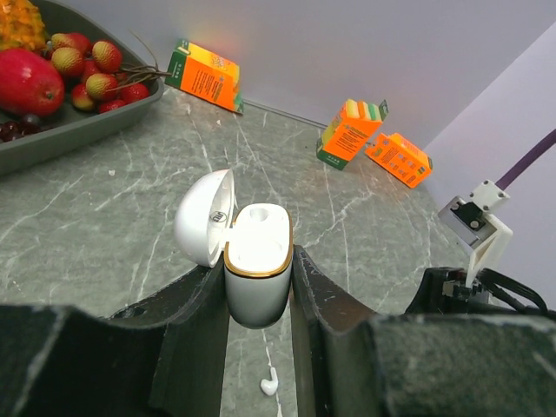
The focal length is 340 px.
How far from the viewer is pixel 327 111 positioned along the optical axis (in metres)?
0.847

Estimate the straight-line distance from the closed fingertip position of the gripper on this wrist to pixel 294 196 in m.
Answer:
0.468

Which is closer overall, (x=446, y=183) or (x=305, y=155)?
(x=305, y=155)

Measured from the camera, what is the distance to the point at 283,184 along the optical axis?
2.036 feet

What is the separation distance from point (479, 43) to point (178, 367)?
3.110 feet

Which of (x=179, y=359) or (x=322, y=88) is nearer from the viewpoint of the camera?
(x=179, y=359)

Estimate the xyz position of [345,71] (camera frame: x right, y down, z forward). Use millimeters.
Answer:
(155, -316, 769)

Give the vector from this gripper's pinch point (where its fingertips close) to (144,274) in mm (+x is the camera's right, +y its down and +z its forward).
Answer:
(-144, 55, 234)

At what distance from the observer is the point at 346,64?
2.479 ft

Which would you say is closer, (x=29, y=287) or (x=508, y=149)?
(x=29, y=287)

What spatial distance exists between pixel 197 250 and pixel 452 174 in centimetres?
96.3

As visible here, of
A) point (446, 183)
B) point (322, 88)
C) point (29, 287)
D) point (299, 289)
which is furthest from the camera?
point (446, 183)

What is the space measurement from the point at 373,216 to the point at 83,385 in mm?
697

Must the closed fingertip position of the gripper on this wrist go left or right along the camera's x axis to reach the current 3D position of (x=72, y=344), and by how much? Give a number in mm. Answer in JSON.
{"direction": "left", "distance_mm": 17}

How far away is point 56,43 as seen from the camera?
0.459 m

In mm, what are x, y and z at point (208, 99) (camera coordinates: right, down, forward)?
(-135, -218, 666)

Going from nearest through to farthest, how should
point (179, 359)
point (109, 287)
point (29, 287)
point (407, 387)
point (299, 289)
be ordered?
1. point (407, 387)
2. point (179, 359)
3. point (299, 289)
4. point (29, 287)
5. point (109, 287)

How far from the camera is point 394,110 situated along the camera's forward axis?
0.883 metres

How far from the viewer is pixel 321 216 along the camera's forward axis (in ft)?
2.024

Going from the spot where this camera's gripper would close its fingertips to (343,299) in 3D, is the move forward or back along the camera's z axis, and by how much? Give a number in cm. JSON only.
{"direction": "back", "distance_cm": 6.2}

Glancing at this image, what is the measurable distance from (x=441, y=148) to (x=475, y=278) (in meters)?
0.815

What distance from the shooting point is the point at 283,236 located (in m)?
0.121

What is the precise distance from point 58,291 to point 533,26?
102.5 cm

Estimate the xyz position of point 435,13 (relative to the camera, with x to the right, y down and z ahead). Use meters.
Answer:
(0.330, -0.410, 0.698)

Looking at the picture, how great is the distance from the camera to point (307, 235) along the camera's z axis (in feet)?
1.847

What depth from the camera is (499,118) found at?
32.75 inches

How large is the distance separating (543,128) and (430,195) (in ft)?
0.929
